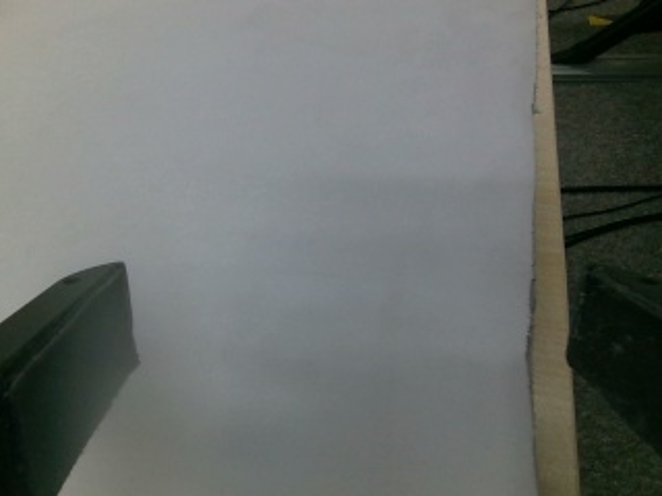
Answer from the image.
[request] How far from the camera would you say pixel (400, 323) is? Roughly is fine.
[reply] The range from the camera to pixel (400, 323) is 126 millimetres.
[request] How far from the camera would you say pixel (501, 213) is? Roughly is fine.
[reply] The range from the camera to pixel (501, 213) is 142 millimetres.
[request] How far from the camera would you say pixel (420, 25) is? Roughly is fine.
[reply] The range from the camera to pixel (420, 25) is 204 millimetres.
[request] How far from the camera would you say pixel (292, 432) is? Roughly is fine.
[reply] The range from the camera to pixel (292, 432) is 112 millimetres.
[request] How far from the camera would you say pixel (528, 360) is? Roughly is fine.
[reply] The range from the camera to pixel (528, 360) is 117 millimetres.
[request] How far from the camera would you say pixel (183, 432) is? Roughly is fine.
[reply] The range from the camera to pixel (183, 432) is 115 millimetres.
